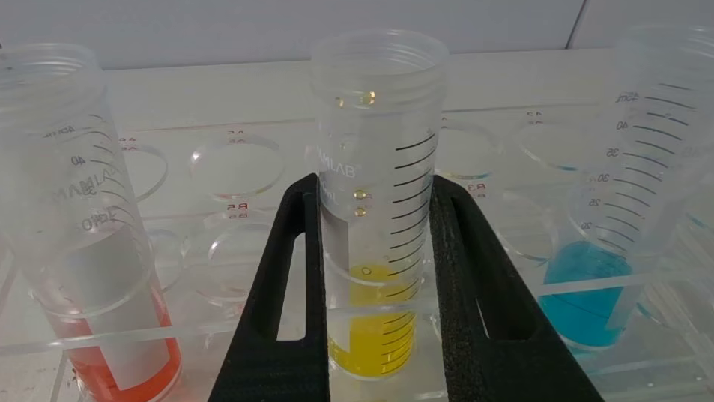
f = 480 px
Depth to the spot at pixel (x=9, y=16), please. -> The camera is 0.29m from the spot at pixel (x=9, y=16).
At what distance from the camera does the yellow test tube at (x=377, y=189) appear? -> Looks like 0.11m.
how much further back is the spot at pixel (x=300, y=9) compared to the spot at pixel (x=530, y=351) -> 0.25m more distance.
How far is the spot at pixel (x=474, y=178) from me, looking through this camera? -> Depth: 0.28m.
